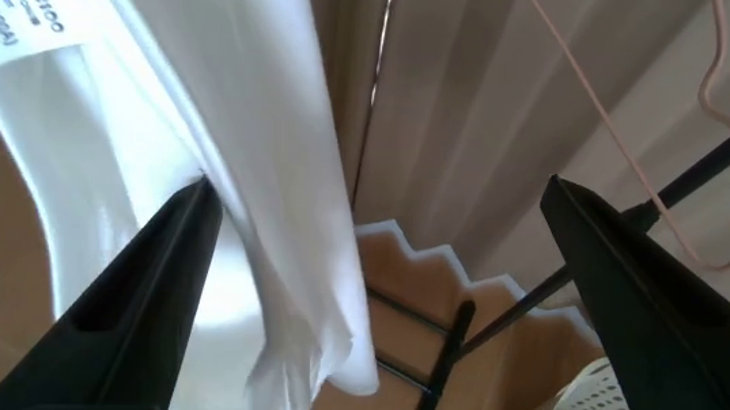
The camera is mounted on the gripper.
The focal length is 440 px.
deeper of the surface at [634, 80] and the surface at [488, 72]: The surface at [488, 72].
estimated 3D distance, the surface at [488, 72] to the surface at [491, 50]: 42mm.
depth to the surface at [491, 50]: 715mm.
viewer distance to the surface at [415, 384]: 1169mm.
